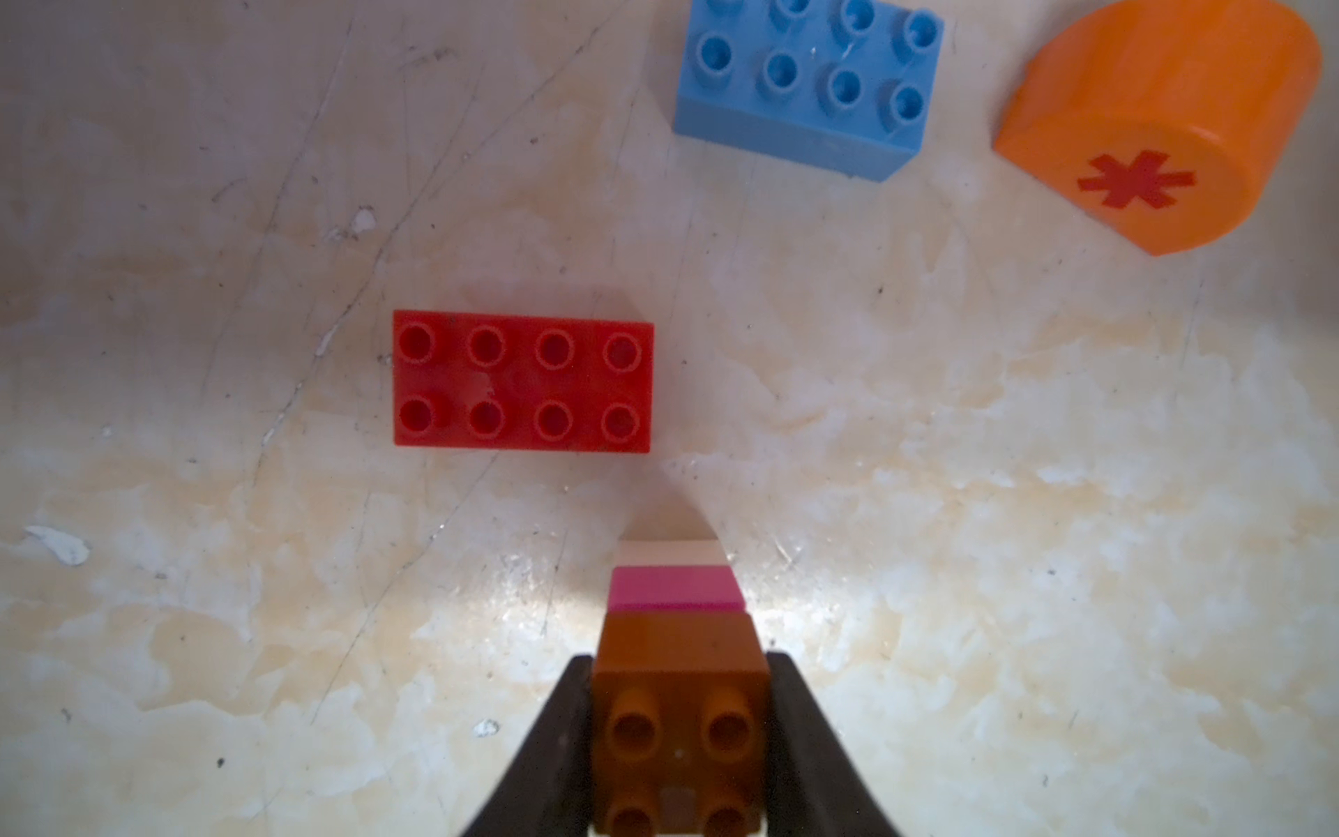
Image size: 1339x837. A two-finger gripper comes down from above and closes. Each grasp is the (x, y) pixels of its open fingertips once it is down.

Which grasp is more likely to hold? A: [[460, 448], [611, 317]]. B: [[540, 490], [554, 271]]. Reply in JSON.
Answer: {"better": "B", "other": "too_narrow"}

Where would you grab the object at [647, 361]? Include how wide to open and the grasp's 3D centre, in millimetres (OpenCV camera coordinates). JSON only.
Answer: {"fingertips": [[533, 484], [538, 277]], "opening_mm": 54, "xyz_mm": [-39, -8, 130]}

